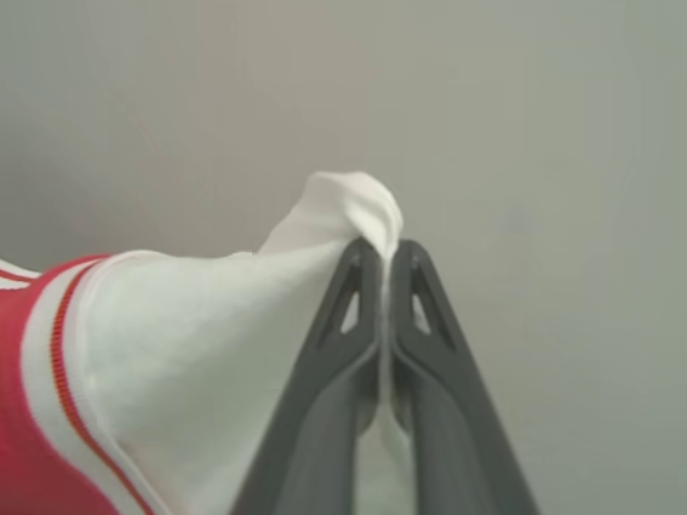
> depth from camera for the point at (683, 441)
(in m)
0.372 m
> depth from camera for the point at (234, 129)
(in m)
0.328 m
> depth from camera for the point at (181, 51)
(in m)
0.309 m
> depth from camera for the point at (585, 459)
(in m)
0.404 m
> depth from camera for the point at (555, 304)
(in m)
0.338 m
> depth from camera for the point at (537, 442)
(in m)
0.406 m
